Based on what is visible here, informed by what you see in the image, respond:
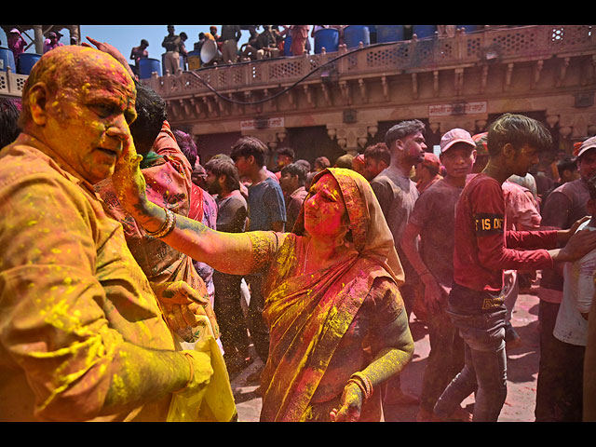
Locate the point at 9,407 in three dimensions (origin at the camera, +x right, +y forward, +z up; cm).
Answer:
(-66, 98, -42)

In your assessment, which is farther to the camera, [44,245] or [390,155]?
[390,155]

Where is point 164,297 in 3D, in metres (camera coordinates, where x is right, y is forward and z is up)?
(-0.47, 1.52, -0.26)

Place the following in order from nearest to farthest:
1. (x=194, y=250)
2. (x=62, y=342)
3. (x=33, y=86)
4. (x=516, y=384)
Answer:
1. (x=62, y=342)
2. (x=33, y=86)
3. (x=194, y=250)
4. (x=516, y=384)

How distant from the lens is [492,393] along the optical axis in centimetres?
262

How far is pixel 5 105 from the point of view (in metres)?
1.30

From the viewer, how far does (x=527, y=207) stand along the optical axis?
3.07 m

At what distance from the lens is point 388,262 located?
209 centimetres

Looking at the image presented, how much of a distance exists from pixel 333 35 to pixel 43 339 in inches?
244

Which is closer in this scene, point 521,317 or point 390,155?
point 390,155

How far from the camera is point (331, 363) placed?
182 centimetres

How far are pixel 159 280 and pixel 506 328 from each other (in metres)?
2.72

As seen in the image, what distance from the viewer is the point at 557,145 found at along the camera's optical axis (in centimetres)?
679

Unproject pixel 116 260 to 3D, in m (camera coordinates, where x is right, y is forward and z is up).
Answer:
(-0.46, 1.09, -0.09)

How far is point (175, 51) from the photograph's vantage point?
2.51 metres

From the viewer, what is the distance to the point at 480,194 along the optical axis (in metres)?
2.51

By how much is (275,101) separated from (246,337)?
297cm

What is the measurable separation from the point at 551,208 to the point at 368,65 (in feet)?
16.1

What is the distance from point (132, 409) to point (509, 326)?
3.27 meters

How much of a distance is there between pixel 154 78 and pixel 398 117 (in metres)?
4.92

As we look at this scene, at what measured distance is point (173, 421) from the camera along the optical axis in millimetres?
1275

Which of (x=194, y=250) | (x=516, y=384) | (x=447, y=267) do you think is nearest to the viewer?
(x=194, y=250)

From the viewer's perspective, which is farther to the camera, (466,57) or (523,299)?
(466,57)
